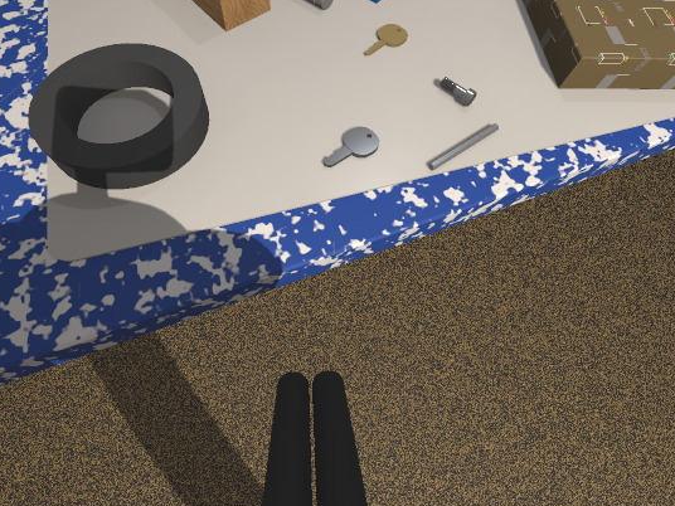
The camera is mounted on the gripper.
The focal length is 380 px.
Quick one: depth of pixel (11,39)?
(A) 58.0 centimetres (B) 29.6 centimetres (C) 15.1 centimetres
(B) 29.6 centimetres
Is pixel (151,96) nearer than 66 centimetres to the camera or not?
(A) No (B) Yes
(B) Yes
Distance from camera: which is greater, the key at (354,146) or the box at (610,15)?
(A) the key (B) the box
(B) the box
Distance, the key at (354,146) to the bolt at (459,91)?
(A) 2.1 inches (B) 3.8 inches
(B) 3.8 inches
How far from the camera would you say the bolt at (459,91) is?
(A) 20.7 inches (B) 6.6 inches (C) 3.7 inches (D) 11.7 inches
(D) 11.7 inches
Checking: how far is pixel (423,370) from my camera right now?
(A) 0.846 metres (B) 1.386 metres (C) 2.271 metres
(A) 0.846 metres
